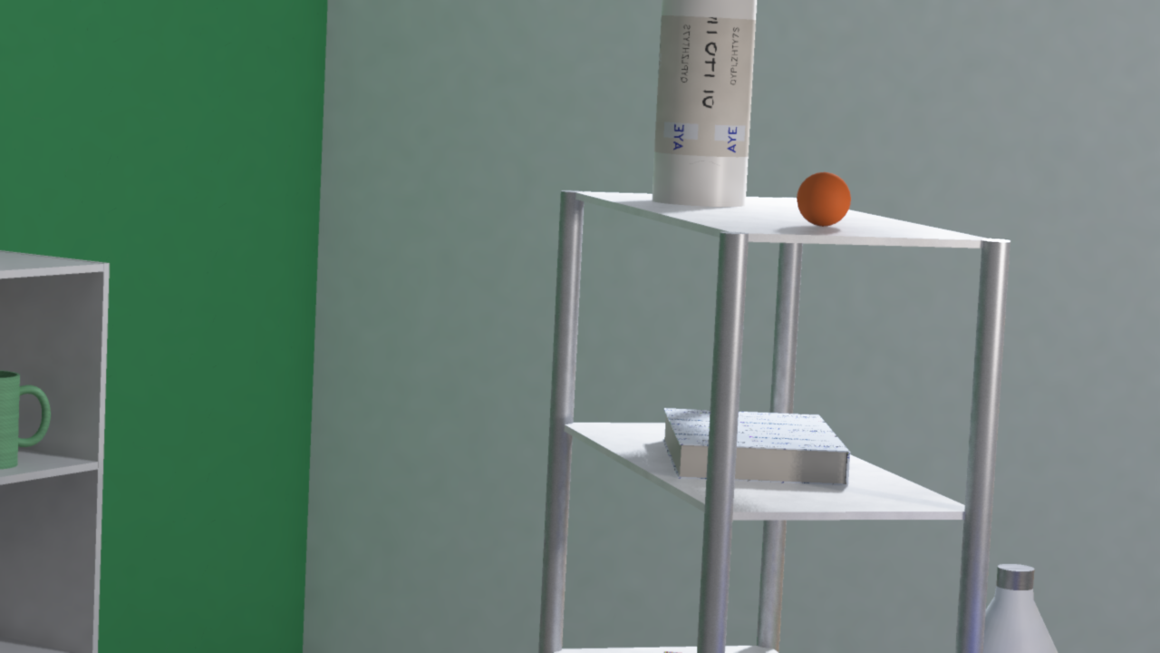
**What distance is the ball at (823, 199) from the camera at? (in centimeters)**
194

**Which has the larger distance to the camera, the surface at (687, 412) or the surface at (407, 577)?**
surface at (407, 577)

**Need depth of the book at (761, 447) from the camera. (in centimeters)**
201

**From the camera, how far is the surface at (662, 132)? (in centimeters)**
214

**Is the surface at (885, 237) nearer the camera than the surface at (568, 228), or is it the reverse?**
surface at (885, 237)

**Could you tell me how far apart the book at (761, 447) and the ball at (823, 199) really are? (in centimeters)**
20

